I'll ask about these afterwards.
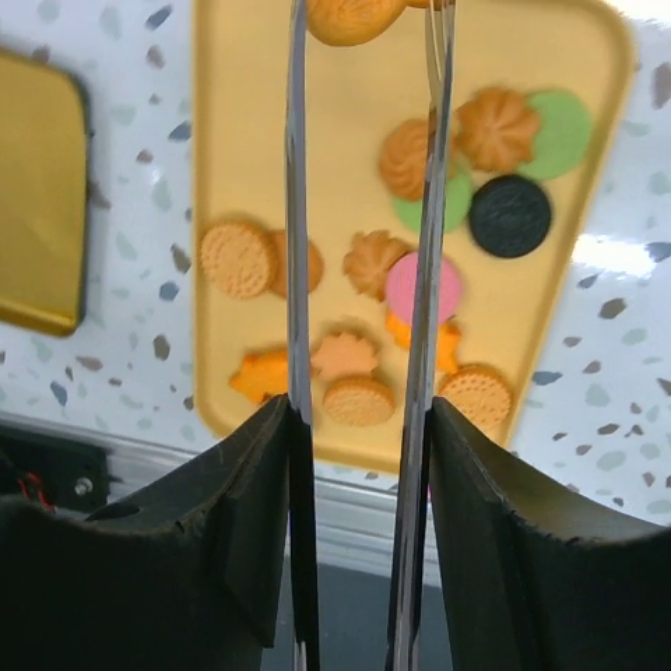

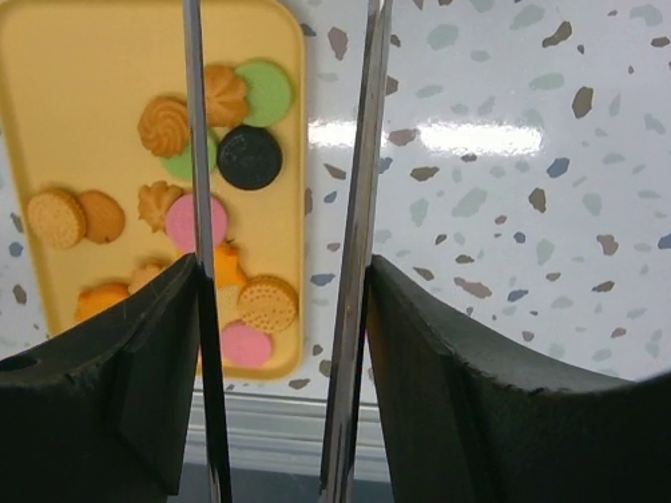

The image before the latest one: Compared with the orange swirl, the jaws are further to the left in the image.
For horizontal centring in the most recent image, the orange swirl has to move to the right.
